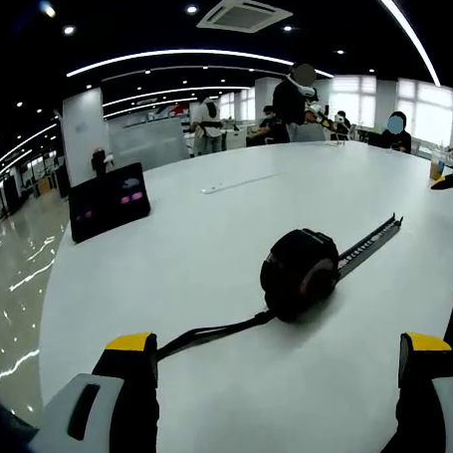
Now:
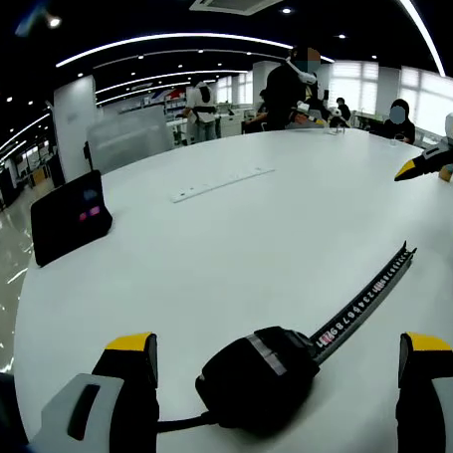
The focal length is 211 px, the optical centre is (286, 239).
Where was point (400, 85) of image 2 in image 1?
[397, 97]
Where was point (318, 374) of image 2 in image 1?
[337, 290]
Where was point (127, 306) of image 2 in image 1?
[179, 258]
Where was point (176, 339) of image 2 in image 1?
[226, 274]
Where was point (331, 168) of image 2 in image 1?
[334, 172]
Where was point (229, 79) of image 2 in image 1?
[232, 95]
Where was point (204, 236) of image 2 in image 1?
[239, 214]
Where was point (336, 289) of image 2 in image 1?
[343, 243]
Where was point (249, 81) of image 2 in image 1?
[251, 97]
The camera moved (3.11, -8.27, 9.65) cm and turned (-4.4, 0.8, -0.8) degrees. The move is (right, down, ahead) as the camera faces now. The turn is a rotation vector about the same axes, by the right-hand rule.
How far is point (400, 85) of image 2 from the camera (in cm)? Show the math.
Match in image 1: (397, 97)
Lens distortion: too large to triangulate
Depth ≈ 376.5 cm
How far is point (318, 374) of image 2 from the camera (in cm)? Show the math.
Match in image 1: (337, 290)
Lens distortion: too large to triangulate
Depth ≈ 16.9 cm
